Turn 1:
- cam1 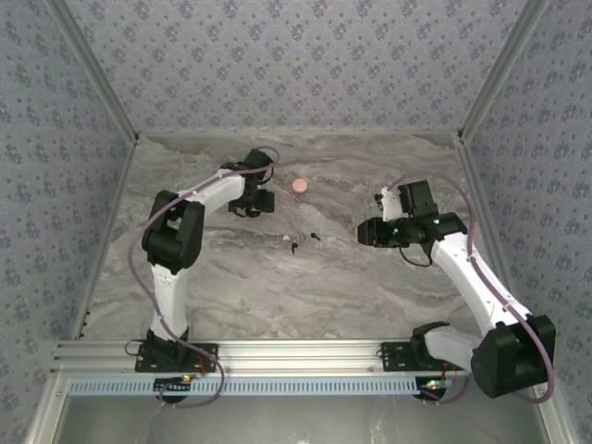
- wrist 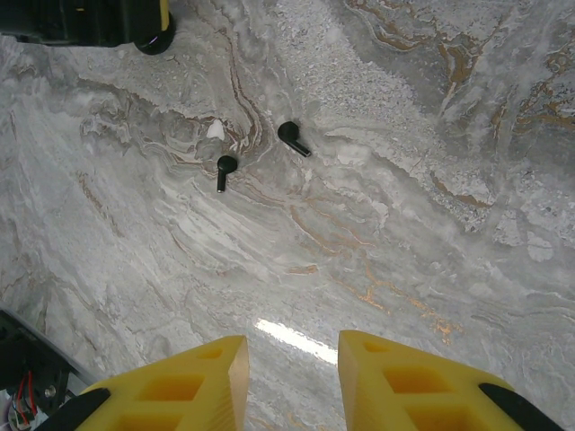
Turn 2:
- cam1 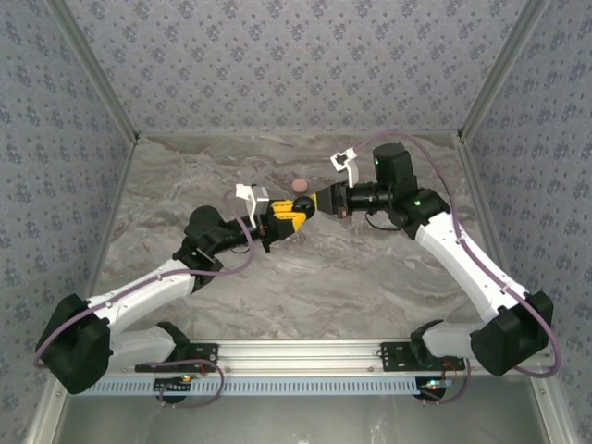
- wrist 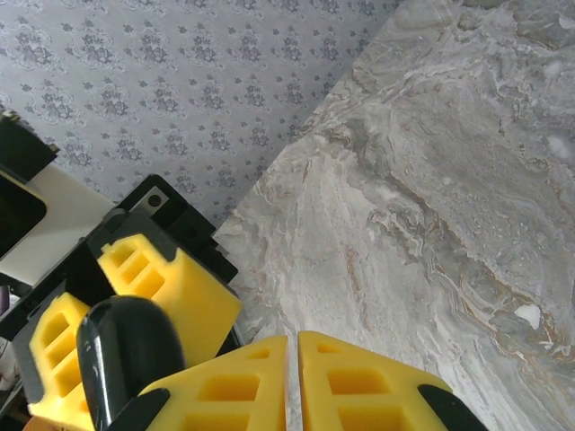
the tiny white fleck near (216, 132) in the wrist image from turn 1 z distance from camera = 31 centimetres
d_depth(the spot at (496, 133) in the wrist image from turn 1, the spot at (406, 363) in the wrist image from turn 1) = 13 centimetres
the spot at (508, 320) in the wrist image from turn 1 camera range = 20 centimetres
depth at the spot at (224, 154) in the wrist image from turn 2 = 73 centimetres
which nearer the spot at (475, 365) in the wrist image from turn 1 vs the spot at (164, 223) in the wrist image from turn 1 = the spot at (475, 365) in the wrist image from turn 1
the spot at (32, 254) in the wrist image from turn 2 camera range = 14 centimetres
